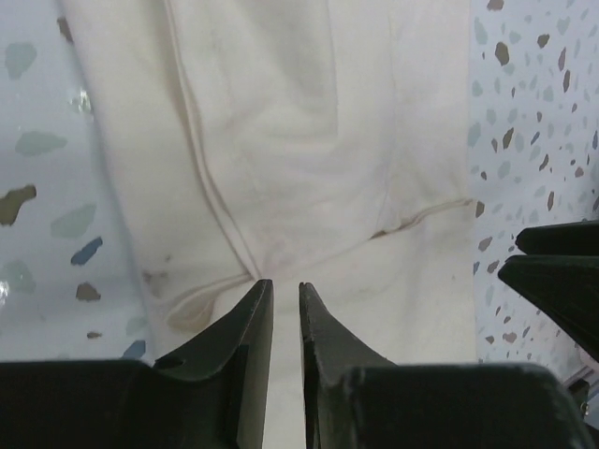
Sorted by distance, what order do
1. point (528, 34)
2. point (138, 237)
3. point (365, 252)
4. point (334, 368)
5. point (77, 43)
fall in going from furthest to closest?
point (528, 34) > point (365, 252) > point (138, 237) > point (77, 43) > point (334, 368)

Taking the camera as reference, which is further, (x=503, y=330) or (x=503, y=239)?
(x=503, y=330)

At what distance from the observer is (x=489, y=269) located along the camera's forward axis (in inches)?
13.62

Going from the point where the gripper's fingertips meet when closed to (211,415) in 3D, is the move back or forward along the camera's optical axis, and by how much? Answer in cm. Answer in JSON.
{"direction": "back", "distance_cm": 9.7}

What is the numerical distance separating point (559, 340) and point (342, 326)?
0.504 metres

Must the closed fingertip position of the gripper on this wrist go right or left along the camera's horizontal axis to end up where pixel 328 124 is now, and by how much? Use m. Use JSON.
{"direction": "right", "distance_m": 0.022}

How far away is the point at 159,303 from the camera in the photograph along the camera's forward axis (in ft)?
0.616

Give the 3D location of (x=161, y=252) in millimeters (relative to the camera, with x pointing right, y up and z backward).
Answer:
(-72, -12, -183)

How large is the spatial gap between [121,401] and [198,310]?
6.94 inches

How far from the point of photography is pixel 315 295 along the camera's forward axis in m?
0.122

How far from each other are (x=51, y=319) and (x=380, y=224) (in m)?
0.198

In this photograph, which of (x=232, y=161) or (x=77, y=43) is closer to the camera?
(x=77, y=43)

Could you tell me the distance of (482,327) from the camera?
1.181 feet

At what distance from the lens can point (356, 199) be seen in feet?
0.794

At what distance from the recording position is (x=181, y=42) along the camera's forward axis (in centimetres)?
16.9

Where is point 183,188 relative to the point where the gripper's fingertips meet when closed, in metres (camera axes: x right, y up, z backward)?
(-0.053, 0.044, -0.035)

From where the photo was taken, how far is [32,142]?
14.8 centimetres

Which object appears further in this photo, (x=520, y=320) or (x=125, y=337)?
(x=520, y=320)

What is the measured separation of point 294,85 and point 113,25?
0.297 ft

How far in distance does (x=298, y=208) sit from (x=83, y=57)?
0.127 m

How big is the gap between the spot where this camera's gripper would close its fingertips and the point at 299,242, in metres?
0.079

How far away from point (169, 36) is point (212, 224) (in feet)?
0.300

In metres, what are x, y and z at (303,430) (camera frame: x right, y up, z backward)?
(-0.001, -0.144, -0.257)

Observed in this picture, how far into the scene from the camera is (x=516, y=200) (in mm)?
348

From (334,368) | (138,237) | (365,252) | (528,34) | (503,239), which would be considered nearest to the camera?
(334,368)

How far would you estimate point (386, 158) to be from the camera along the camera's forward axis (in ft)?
0.818

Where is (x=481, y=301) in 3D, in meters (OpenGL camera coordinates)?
(0.170, -0.072, -0.350)
